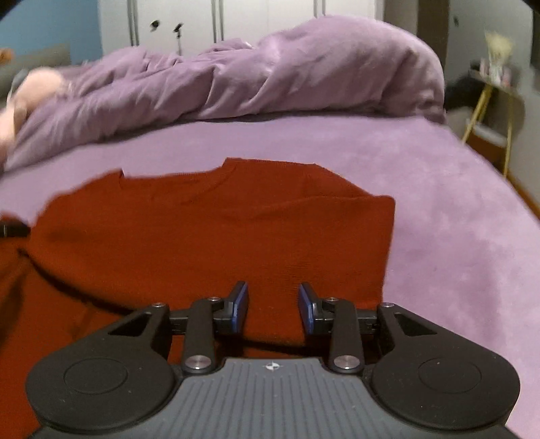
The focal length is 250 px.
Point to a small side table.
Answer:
(484, 98)

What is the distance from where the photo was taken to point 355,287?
0.14 metres

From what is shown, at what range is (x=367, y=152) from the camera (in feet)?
1.09

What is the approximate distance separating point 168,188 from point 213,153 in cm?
11.0

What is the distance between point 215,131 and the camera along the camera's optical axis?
0.43m

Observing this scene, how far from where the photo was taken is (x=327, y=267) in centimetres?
17.1

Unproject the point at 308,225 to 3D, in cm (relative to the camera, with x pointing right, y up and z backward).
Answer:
(3.0, 0.4, -20.7)

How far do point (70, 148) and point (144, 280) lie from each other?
1.942 feet

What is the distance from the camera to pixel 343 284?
14.6cm

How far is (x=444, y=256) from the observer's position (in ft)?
0.61

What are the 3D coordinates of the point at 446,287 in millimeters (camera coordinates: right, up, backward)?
(139, -47, -162)

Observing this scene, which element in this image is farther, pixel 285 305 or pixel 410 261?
pixel 410 261

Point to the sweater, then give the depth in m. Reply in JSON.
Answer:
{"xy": [209, 230], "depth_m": 0.213}

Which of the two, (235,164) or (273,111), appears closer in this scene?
(235,164)

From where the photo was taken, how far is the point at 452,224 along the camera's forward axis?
0.21 meters

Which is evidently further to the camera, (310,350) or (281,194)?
(281,194)

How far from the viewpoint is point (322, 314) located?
95 millimetres

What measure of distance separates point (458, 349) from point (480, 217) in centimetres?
25.7

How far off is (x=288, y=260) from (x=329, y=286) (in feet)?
0.14

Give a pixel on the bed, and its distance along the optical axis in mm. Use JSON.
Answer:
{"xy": [438, 202], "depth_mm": 244}
